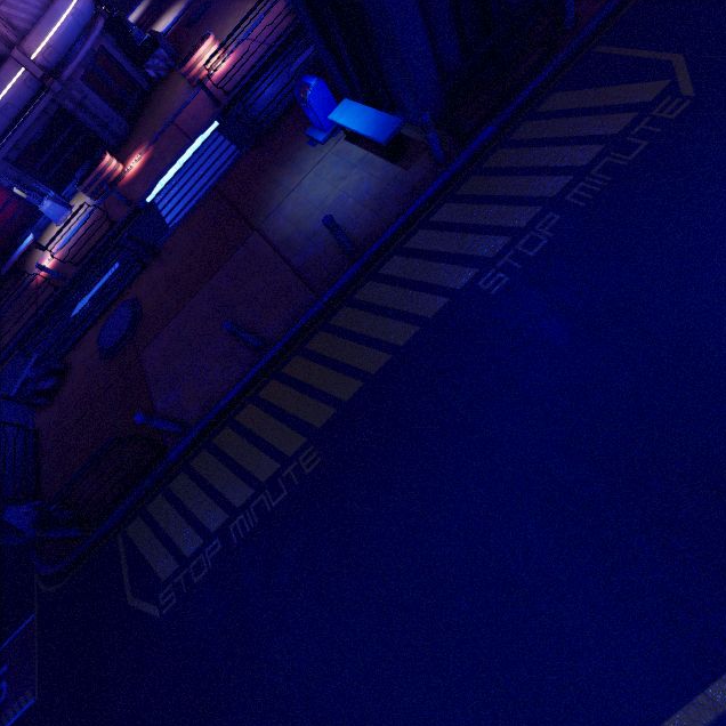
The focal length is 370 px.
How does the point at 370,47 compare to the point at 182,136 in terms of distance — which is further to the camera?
the point at 182,136

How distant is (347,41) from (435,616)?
432 inches

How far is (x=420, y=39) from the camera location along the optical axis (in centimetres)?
695

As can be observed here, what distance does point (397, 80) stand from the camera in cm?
774

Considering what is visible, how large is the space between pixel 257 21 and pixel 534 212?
60.1ft

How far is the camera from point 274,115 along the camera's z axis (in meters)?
12.8

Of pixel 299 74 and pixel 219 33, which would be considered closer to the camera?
pixel 299 74

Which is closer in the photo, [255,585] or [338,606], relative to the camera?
[338,606]

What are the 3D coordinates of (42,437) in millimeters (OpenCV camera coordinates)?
(-10021, 2348, 11465)

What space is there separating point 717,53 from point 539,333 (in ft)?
18.3

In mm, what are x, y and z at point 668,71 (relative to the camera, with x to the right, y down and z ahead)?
(5244, -5002, 6269)

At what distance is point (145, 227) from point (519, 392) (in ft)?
50.0

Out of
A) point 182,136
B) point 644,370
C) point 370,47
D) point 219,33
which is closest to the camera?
point 644,370

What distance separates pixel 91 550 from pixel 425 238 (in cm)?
1043

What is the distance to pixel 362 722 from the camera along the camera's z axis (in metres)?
4.79

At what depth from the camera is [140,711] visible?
6401 millimetres

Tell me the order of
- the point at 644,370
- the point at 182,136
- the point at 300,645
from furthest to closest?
1. the point at 182,136
2. the point at 300,645
3. the point at 644,370

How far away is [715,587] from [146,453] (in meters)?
9.59

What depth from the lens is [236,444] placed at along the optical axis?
25.3 feet

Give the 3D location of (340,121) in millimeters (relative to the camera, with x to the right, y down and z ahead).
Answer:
(-533, -5814, 8828)

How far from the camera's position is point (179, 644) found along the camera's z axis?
258 inches

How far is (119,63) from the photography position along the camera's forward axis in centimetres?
1965

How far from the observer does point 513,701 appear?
4.17m
